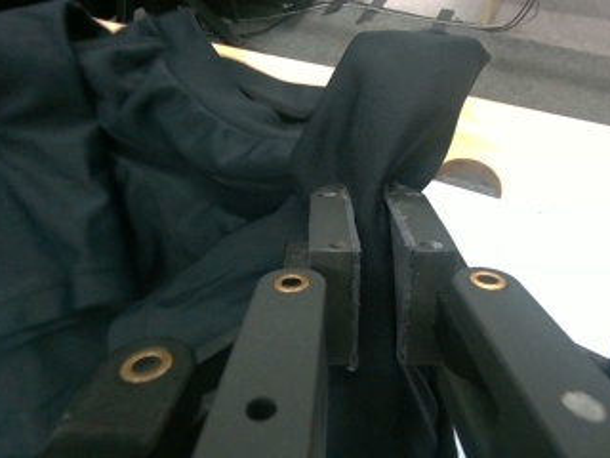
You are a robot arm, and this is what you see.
Point column 488, row 79 or point column 271, row 161: which one is farther away from the camera?
point column 488, row 79
From this vantage point, how far off is point column 67, row 258? I need it in centimeters. Number only.
16.1
Could you estimate how far point column 61, row 252 is from the camera? I need it in centimeters. Number only.
16.1
